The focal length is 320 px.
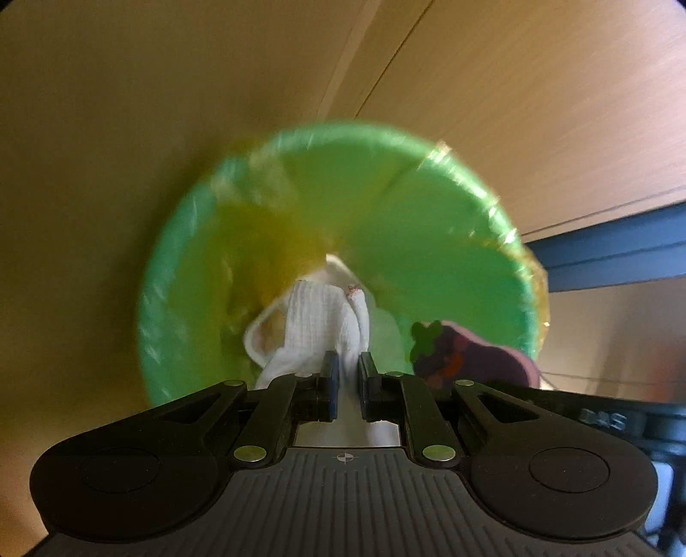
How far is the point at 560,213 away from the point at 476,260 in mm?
236

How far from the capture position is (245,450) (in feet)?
0.195

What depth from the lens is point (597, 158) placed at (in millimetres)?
272

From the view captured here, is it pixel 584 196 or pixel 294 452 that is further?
pixel 584 196

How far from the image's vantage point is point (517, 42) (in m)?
0.218

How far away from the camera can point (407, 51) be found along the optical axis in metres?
0.304

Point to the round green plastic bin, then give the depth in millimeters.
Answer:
(450, 257), 306 millimeters

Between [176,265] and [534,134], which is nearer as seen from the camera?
[176,265]

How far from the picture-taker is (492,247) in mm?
265

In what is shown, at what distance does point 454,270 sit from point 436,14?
0.277 m

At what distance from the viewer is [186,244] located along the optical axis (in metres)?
0.182

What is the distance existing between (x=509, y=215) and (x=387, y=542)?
524 millimetres

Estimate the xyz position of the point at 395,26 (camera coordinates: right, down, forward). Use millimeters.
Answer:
(56, -285, 272)

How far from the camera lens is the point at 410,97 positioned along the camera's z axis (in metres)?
0.374

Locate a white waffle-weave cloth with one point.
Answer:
(319, 317)

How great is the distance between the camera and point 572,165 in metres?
0.308

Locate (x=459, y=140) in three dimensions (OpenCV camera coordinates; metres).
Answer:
(0.159, -0.196, 0.396)

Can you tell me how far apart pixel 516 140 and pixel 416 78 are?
5.82 inches

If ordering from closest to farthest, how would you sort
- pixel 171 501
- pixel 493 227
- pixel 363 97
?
pixel 171 501
pixel 493 227
pixel 363 97
